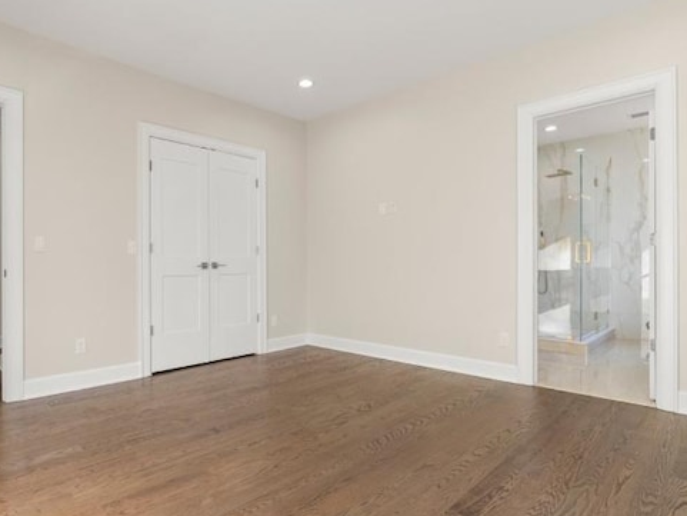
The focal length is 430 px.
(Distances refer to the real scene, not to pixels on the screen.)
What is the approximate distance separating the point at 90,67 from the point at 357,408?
11.1ft

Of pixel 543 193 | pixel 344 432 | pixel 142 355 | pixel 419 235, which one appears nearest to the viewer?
pixel 344 432

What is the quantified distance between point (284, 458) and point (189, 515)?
61 centimetres

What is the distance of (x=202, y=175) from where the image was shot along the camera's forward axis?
13.7ft

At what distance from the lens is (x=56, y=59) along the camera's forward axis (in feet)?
10.5

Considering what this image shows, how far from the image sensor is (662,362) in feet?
10.0

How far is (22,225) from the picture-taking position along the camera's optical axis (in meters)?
2.95

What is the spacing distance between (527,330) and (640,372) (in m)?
1.34

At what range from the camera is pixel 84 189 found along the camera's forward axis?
10.9 ft

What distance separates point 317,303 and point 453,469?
3.23 meters

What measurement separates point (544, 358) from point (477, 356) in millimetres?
1326

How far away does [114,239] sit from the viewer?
3494 millimetres

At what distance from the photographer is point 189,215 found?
4074 mm

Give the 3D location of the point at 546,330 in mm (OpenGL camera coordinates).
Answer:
(2521, -929, -5664)

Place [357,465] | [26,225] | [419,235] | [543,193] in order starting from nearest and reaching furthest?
[357,465] → [26,225] → [419,235] → [543,193]

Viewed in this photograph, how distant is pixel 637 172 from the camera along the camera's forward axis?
19.1 feet

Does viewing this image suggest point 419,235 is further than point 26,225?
Yes

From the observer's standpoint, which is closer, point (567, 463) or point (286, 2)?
point (567, 463)

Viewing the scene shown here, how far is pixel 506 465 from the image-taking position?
214cm

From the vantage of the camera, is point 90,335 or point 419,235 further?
point 419,235

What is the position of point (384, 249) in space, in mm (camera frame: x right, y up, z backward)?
(412, 81, -4550)

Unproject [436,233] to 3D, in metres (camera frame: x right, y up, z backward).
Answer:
(0.85, 0.22, -4.17)

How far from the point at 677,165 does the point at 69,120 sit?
4.33m
